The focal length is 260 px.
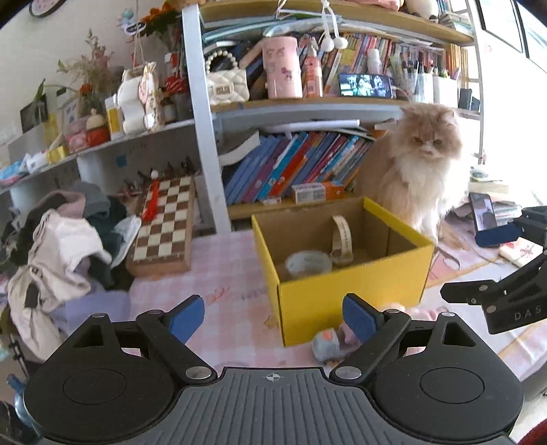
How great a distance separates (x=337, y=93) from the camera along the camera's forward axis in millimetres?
603

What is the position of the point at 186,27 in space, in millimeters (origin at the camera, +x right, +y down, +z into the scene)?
(-204, -483, 419)

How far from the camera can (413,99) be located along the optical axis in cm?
57.3

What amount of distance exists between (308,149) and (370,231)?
0.33 meters

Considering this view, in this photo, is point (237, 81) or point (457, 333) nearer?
point (457, 333)

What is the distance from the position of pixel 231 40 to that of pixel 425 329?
26.96 inches

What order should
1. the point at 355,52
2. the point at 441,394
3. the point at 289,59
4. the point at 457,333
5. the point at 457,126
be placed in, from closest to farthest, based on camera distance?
the point at 441,394, the point at 457,333, the point at 457,126, the point at 289,59, the point at 355,52

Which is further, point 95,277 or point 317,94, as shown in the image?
point 317,94

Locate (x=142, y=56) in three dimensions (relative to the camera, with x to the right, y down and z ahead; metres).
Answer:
(-0.411, -0.556, 0.568)

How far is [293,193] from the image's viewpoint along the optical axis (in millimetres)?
708

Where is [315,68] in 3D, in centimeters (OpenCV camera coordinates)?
(10.4, -42.2, 54.0)

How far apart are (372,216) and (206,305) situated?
354mm

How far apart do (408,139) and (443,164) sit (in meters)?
0.09

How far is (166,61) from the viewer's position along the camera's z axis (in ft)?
1.82

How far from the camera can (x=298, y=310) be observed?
0.996ft

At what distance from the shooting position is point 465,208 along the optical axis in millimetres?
561

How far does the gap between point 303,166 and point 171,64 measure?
487 mm

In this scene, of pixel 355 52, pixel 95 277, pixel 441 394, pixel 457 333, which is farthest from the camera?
pixel 355 52

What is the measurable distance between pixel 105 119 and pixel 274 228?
0.58m

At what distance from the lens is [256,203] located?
2.373 feet

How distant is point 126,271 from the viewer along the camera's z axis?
19.49 inches

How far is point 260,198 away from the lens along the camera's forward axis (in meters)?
0.73

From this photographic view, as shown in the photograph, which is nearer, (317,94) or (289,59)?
(289,59)
